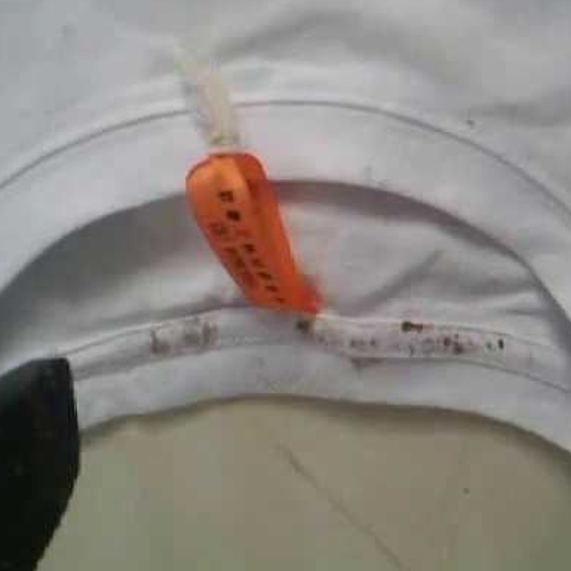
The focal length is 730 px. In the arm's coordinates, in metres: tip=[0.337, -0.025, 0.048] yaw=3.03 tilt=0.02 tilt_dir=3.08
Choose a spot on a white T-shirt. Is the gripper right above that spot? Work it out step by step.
White T-shirt: at (539, 120)
Spot straight below the gripper: (362, 257)
Gap right in the picture ≈ 0.040 m
Gap up in the picture ≈ 0.034 m
Picture right, in the arm's axes = (cos(yaw), sin(yaw)) = (cos(3.03), sin(3.03)) = (-0.994, 0.111)
Picture up, in the arm's axes = (-sin(yaw), cos(yaw)) = (-0.111, -0.994)
Move = gap right * picture right + gap up * picture up = 0.040 * (-0.994, 0.111) + 0.034 * (-0.111, -0.994) = (-0.044, -0.029) m
Target = tip + move = (0.337, -0.025) + (-0.044, -0.029) = (0.293, -0.054) m
Distance to move = sqrt((-0.044)^2 + (-0.029)^2) = 0.053 m
Lined up (within 0.02 m)? 0.053 >= 0.02, so no
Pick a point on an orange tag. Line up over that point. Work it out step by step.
Orange tag: at (233, 199)
Spot straight below the gripper: (362, 257)
Gap right in the picture ≈ -0.028 m
Gap up in the picture ≈ 0.022 m
Picture right, in the arm's axes = (cos(yaw), sin(yaw)) = (cos(3.03), sin(3.03)) = (-0.994, 0.111)
Picture up, in the arm's axes = (-sin(yaw), cos(yaw)) = (-0.111, -0.994)
Move = gap right * picture right + gap up * picture up = -0.028 * (-0.994, 0.111) + 0.022 * (-0.111, -0.994) = (0.025, -0.025) m
Target = tip + move = (0.337, -0.025) + (0.025, -0.025) = (0.362, -0.050) m
Distance to move = sqrt(0.025^2 + (-0.025)^2) = 0.035 m
Lined up to begin with (within 0.02 m)? 0.035 >= 0.02, so no
